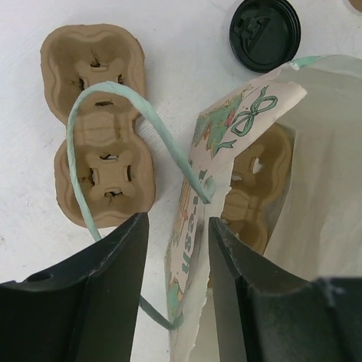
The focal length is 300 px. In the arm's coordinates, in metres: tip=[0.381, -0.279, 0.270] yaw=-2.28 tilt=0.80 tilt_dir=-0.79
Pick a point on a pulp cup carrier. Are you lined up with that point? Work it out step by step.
Pulp cup carrier: pixel (258, 192)
Going straight down, the gripper lands at: (170, 182)
Gap right in the image ≈ 0.109 m
Gap up in the image ≈ -0.009 m
Image right, in the arm's axes = (cos(yaw), sin(yaw)) = (cos(-2.28), sin(-2.28)) = (-0.651, -0.759)
Image up, in the arm's axes = (-sin(yaw), cos(yaw)) = (0.759, -0.651)
Move = gap right × image right + gap up × image up = 0.109 × (-0.651, -0.759) + (-0.009) × (0.759, -0.651) = (-0.078, -0.077) m
New position = tip + move = (0.381, -0.279) + (-0.078, -0.077) = (0.303, -0.356) m
Distance to move = √((-0.078)² + (-0.077)²) = 0.110 m
Lined up (within 0.02 m)? 0.110 ≥ 0.02, so no
